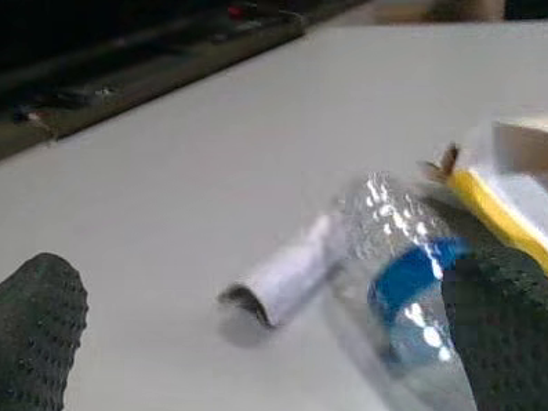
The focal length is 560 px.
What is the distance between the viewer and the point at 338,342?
27.3 cm

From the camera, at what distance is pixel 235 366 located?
0.263 metres

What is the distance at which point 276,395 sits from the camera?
245mm

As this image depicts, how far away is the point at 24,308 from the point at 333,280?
0.820 feet

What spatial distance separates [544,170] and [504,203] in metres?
0.026

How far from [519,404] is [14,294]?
0.236 feet

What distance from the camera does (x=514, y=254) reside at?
88 millimetres

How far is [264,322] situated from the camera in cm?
28.9

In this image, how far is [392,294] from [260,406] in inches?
2.96

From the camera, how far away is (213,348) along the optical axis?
275mm

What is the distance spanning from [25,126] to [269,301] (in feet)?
2.778

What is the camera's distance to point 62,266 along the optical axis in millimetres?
91

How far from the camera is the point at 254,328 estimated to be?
28.6 cm

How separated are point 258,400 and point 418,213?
11.6 centimetres

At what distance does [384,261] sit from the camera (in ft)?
0.883

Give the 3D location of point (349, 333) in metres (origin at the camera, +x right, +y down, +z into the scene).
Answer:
(0.038, 0.064, 0.279)

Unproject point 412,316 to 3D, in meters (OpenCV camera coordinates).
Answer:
(0.058, 0.047, 0.240)

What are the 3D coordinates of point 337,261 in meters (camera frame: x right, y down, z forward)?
(0.034, 0.031, 0.306)
